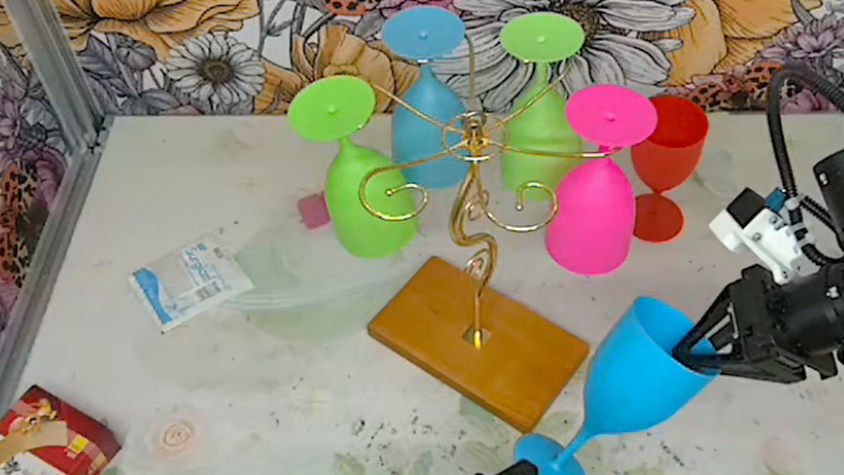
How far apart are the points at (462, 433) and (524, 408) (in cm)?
6.9
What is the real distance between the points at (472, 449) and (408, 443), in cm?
6.6
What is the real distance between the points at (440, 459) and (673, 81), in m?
0.60
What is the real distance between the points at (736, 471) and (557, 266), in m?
0.29
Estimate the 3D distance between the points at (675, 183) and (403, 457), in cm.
43.2
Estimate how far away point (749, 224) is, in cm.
72.8
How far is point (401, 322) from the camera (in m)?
1.03
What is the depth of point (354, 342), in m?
1.03
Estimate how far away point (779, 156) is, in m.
0.72
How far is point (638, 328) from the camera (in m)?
0.68
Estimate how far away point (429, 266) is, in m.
1.07
